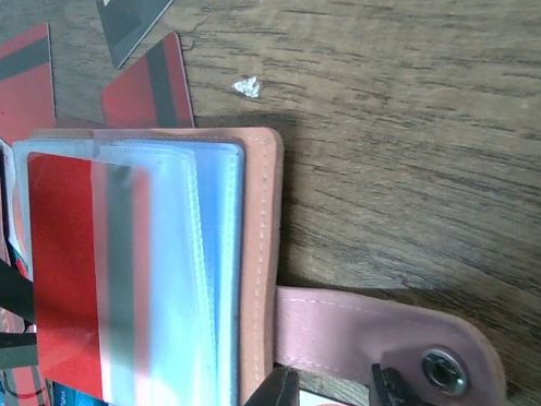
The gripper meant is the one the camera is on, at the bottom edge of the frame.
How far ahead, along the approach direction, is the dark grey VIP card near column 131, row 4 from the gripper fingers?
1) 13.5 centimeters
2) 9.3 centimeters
2
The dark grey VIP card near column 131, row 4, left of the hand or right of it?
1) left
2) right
1
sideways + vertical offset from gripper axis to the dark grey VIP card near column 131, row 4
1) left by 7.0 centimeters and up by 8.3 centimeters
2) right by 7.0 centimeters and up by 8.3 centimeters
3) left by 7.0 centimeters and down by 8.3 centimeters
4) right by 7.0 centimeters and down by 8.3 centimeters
1
